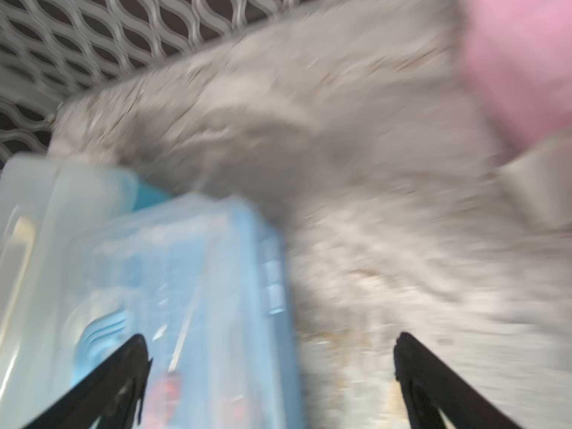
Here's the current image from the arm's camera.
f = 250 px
The distance between the camera and point (468, 172) comes out to 21.2 centimetres.
Seen from the camera, of point (404, 204) and point (144, 68) the further one is point (144, 68).
From the lens, point (303, 210) is about 26.2 centimetres away.
